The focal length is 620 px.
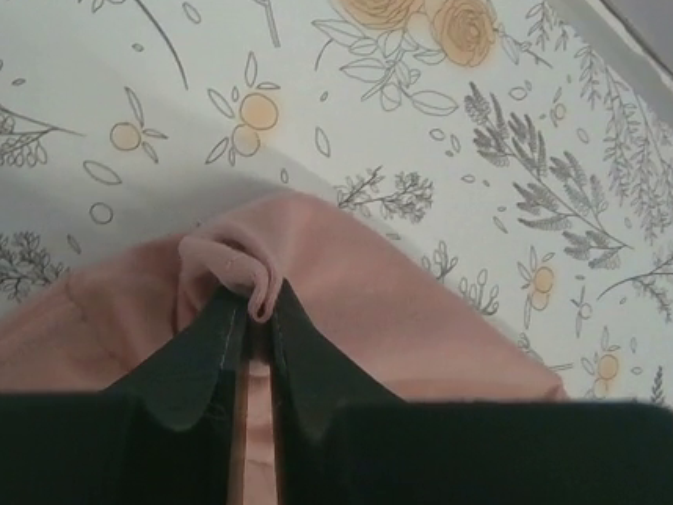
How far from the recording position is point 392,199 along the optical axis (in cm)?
21.7

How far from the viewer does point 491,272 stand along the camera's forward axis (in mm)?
244

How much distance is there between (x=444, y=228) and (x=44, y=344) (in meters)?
0.142

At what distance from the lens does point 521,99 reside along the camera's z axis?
24.3 cm

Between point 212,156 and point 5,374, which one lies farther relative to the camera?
point 212,156

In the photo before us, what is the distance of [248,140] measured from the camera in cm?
18.7

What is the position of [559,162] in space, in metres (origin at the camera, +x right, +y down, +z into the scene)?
(0.089, -0.036, 0.256)

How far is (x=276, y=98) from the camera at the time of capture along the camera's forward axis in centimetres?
19.0

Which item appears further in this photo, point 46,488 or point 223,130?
point 223,130

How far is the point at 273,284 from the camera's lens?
0.133m

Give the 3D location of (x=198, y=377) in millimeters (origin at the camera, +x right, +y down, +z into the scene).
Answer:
(-19, 17, 85)

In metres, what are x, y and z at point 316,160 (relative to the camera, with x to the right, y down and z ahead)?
(-0.007, -0.030, 0.200)

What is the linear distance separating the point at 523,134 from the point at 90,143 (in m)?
0.163

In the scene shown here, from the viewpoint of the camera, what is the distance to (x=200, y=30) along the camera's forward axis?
175 mm

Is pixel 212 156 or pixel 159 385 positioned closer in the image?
pixel 159 385

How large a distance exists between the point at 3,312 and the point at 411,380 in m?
0.121

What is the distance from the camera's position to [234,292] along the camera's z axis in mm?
130

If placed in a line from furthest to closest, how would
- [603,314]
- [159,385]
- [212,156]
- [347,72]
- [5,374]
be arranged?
[603,314], [347,72], [212,156], [5,374], [159,385]

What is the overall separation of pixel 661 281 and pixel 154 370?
27.2 cm

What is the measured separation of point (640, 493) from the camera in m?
0.034

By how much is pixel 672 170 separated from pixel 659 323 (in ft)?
0.229

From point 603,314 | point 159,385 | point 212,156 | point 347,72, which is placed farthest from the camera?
point 603,314

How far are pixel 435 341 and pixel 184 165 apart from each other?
0.094 m
